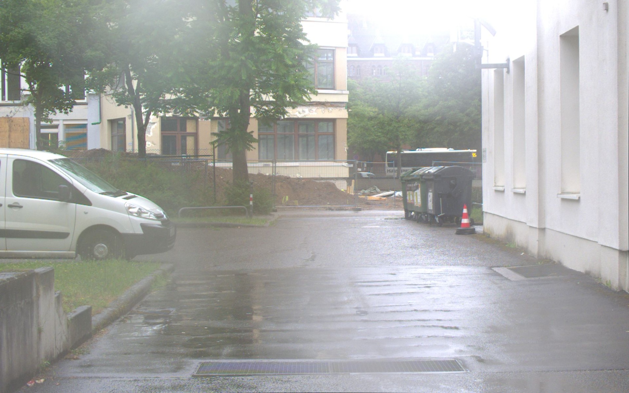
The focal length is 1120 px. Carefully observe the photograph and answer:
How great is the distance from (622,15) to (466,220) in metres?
15.1

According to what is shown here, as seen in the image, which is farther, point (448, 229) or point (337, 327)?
point (448, 229)

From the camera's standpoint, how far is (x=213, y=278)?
52.9 ft

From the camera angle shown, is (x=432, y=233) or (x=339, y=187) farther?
(x=339, y=187)

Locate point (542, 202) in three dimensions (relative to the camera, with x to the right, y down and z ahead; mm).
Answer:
(3606, 153, 17606)

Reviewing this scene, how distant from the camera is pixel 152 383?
27.4 ft

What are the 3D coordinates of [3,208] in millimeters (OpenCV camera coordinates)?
(-4710, 248, 17113)

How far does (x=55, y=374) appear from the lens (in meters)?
8.59

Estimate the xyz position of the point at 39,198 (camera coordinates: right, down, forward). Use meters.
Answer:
(-4.17, 0.10, 17.14)

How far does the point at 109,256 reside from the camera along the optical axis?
17.1m

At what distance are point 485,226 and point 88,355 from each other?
1836cm

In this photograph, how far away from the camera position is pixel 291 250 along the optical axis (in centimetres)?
2038

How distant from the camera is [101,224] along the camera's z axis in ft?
56.1

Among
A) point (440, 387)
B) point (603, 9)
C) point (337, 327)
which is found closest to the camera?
point (440, 387)

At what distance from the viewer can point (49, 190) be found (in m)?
17.3

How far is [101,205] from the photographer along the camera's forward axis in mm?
17109

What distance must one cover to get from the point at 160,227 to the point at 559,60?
6521 millimetres

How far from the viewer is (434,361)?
9327mm

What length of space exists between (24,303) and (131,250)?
918 cm

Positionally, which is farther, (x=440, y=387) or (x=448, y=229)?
(x=448, y=229)

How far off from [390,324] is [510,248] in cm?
910

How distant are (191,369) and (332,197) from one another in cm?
4481

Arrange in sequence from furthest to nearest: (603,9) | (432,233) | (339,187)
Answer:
(339,187)
(432,233)
(603,9)
